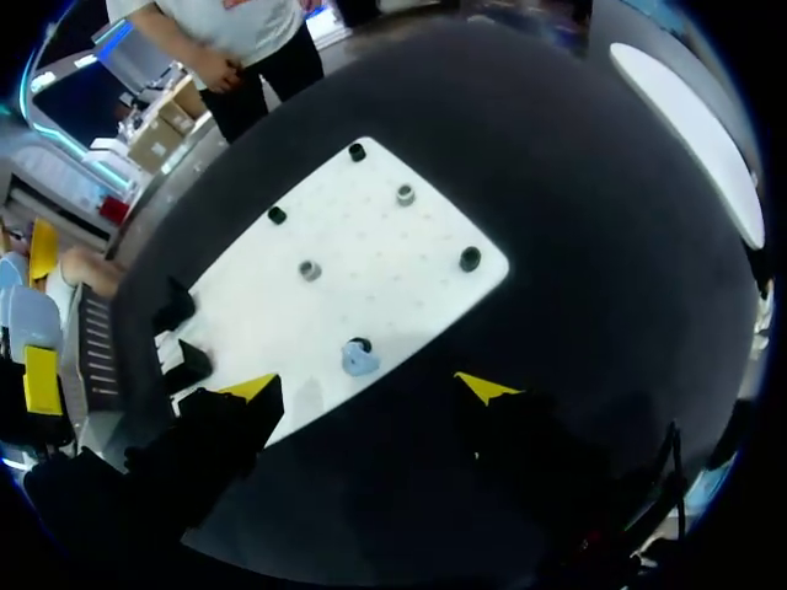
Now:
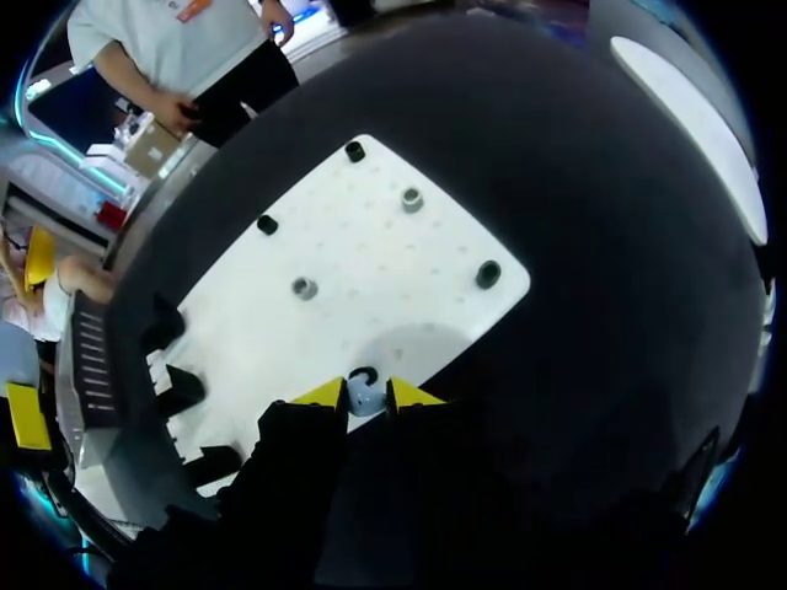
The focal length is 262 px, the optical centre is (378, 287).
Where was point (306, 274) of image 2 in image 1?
[312, 258]
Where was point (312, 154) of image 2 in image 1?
[318, 153]
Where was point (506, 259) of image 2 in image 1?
[486, 247]
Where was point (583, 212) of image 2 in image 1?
[562, 207]
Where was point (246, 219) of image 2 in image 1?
[257, 210]
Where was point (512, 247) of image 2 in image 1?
[493, 237]
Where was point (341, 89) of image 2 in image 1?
[345, 92]
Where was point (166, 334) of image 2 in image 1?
[175, 317]
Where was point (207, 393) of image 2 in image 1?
[214, 368]
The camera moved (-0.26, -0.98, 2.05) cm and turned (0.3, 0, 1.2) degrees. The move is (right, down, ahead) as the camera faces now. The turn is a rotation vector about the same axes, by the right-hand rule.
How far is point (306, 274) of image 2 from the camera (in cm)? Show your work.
Same point in image 1: (312, 258)
Lens distortion: small
With the camera's turn undone = (312, 258) rotated by (-0.3, 0, -1.2) degrees = (311, 261)
Disparity in y = 261 − 274 = -13 px
Pixels from centre = 261 − 287 = -26 px
Depth = (focal length × move down − pixels from centre × move ahead) ÷ disparity = (262 × (-0.98) − (-26) × 2.05) ÷ (-13) = (-256.76 − (-53.3)) ÷ (-13) = -203.46 ÷ (-13) = 15.7 cm
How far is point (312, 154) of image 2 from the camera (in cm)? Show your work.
Same point in image 1: (318, 153)
Lens distortion: too large to triangulate
Depth ≈ 19.3 cm
